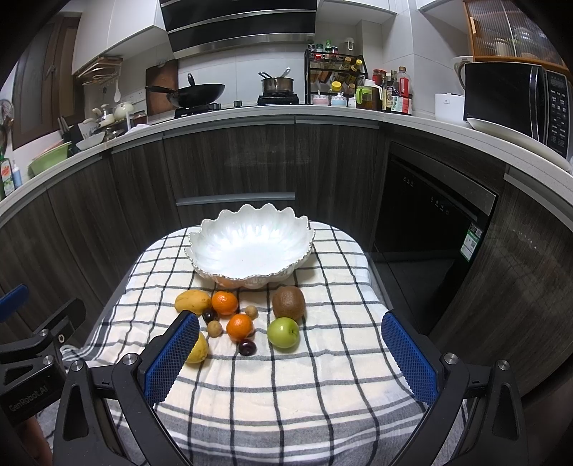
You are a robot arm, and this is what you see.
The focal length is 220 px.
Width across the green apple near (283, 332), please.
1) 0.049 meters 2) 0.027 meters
1
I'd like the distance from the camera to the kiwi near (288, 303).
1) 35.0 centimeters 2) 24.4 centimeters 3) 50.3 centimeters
1
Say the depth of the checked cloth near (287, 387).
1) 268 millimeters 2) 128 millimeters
1
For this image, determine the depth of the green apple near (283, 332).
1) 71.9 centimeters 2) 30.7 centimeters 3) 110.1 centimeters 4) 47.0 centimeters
2
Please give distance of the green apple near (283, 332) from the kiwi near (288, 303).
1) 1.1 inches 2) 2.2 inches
2
